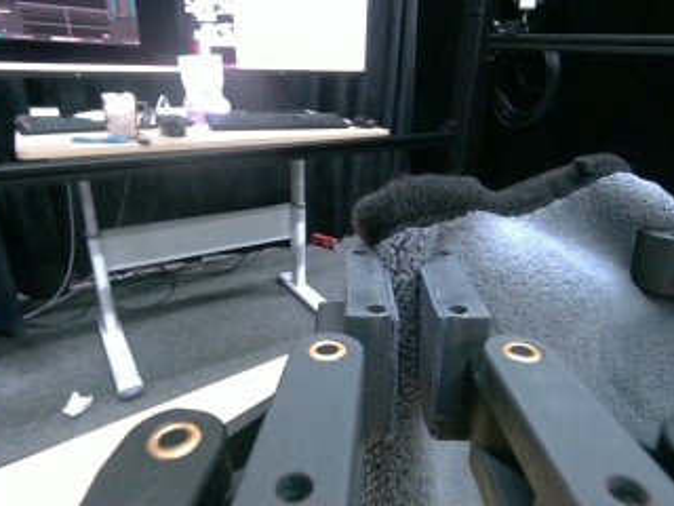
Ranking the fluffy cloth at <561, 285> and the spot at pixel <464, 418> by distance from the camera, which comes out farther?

the fluffy cloth at <561, 285>

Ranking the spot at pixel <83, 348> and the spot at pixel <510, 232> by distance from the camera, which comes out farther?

the spot at pixel <83, 348>

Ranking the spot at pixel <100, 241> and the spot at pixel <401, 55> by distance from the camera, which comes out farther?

the spot at pixel <401, 55>

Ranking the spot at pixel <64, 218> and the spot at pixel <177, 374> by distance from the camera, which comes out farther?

the spot at pixel <64, 218>

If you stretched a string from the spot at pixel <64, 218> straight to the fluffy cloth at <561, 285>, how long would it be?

about 188 centimeters

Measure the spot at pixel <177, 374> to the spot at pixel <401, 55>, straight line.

about 176 centimeters

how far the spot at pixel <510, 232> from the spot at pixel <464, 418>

about 9 centimeters

